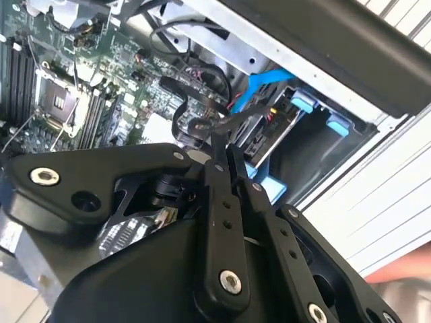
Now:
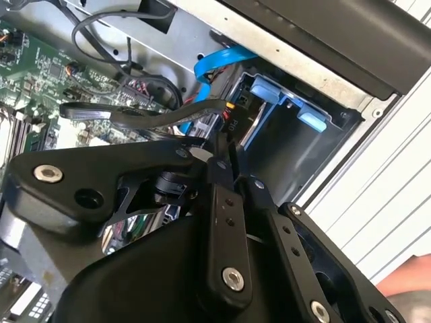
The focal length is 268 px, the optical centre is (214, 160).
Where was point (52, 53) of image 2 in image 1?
[124, 40]
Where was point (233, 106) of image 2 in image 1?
[275, 111]
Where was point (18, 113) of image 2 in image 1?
[95, 90]
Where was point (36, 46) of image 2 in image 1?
[111, 34]
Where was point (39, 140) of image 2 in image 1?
[109, 113]
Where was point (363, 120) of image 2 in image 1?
[379, 131]
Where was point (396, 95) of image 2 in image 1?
[407, 115]
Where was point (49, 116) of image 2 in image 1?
[117, 92]
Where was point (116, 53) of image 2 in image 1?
[176, 42]
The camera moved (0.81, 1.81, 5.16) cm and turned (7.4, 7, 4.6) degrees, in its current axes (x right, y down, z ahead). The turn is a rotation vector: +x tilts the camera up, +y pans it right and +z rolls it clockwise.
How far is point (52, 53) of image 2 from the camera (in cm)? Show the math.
In image 1: (124, 40)
Lens distortion: small
Corrected for the turn = (124, 40) rotated by (-7.4, -7, -4.6) degrees = (83, 83)
Disparity in x = 83 − 52 = 31 px
Pixels from centre = 83 − 214 = -131 px
Depth = (focal length × move right − pixels from centre × move ahead) / disparity = (268 × 0.81 − (-131) × 5.16) / 31 = (217.08 − (-675.96)) / 31 = 893.04 / 31 = 28.8 cm
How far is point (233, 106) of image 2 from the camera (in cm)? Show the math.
In image 1: (275, 111)
Lens distortion: small
Corrected for the turn = (275, 111) rotated by (-7.4, -7, -4.6) degrees = (238, 143)
Disparity in y = 143 − 106 = 37 px
Pixels from centre = 143 − 160 = -17 px
Depth = (focal length × move down − pixels from centre × move ahead) / disparity = (268 × 1.81 − (-17) × 5.16) / 37 = (485.08 − (-87.72)) / 37 = 572.8 / 37 = 15.5 cm
